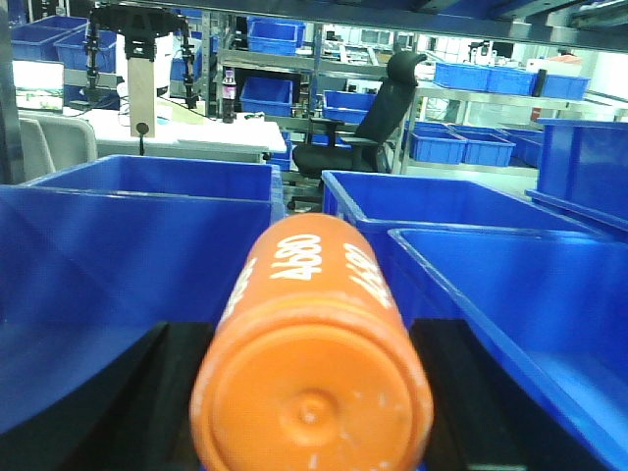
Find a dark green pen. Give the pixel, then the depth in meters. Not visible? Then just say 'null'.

null

Which is farther out, point (40,264) or point (245,284)? Tell me briefly.

Point (40,264) is further.

What's the camera depth reading for point (586,126)? In meters, please. Tell me briefly.

It's roughly 0.870 m from the lens.

Locate the orange cylinder and estimate the distance from the camera (meters). Not visible? Then just say 'null'.

(312,392), 0.092 m

